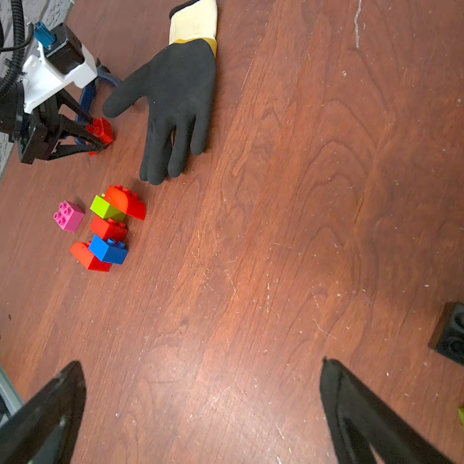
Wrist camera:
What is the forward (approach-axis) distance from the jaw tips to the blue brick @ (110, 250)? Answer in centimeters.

Approx. 19.9 cm.

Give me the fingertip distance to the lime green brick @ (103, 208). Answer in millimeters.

I'd put it at 268 mm.

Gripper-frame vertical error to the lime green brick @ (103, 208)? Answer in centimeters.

Move the gripper 3.6 cm down.

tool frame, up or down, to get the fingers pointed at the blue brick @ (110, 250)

You'd move down.

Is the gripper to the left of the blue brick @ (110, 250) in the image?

no

